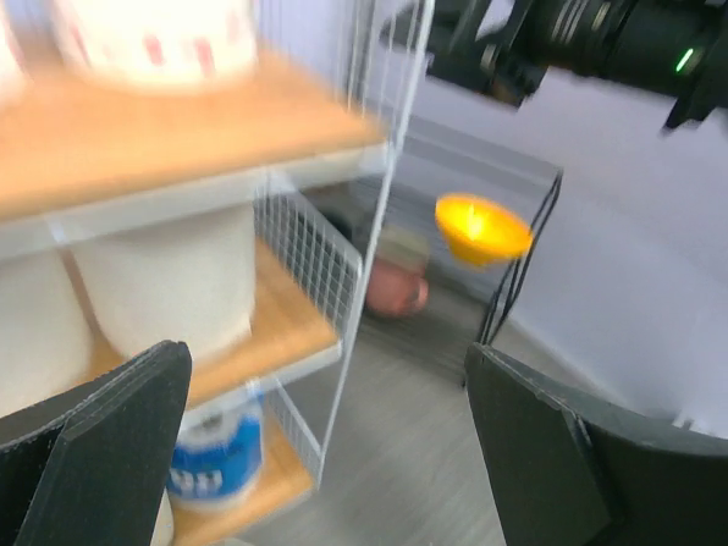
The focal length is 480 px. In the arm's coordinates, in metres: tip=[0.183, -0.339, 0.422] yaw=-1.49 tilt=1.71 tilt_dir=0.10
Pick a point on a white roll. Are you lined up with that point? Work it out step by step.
White roll: pixel (172, 280)
Going straight down, the gripper lands: below the picture
Offset right in the picture ≈ -0.073 m
Offset up in the picture ≈ 0.089 m
Picture right, in the arm's axes = (cos(yaw), sin(yaw)) = (cos(-1.49), sin(-1.49)) = (0.081, -0.997)
Picture up, in the arm's axes = (-sin(yaw), cos(yaw)) = (0.997, 0.081)
Move = offset right * picture right + offset up * picture up = -0.073 * (0.081, -0.997) + 0.089 * (0.997, 0.081) = (0.083, 0.080) m
New position = tip + move = (0.183, -0.339) + (0.083, 0.080) = (0.266, -0.259) m
Distance to move = sqrt(0.083^2 + 0.080^2) = 0.115 m
Lined up (within 0.02 m)? 0.115 >= 0.02, so no
